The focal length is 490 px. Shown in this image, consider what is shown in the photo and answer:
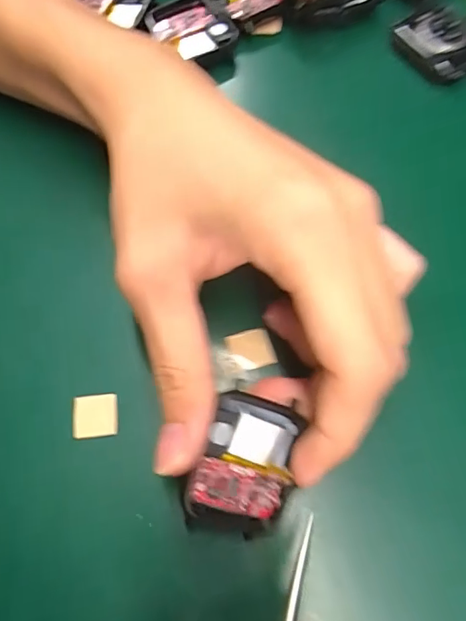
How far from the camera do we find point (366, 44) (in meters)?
0.261

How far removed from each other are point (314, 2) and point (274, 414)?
20.9 cm

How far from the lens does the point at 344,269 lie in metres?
0.133

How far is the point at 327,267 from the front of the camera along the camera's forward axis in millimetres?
134

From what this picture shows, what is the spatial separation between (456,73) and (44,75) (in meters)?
0.193

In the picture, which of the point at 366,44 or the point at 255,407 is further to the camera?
the point at 366,44

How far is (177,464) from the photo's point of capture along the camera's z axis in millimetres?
151

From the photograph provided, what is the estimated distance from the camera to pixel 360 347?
137mm

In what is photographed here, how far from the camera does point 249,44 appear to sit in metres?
0.258

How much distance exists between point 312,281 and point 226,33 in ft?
0.575

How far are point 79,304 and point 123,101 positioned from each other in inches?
3.25

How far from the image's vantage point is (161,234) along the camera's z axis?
0.514 ft

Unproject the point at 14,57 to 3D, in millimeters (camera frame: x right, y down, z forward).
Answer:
(-88, -102, 193)

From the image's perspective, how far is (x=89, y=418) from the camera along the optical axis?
185mm

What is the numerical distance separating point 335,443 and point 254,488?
0.036 metres

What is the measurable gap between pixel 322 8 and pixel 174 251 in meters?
0.178

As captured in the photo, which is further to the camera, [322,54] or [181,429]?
[322,54]

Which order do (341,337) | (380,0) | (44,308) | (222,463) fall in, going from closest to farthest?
(341,337), (222,463), (44,308), (380,0)

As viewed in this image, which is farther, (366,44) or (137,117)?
(366,44)

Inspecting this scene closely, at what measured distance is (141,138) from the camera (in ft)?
0.559

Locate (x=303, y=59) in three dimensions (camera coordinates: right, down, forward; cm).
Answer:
(3.9, -13.9, 27.0)

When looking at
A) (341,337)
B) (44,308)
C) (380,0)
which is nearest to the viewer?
(341,337)

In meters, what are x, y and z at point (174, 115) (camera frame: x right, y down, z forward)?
(-0.021, -0.068, 0.169)
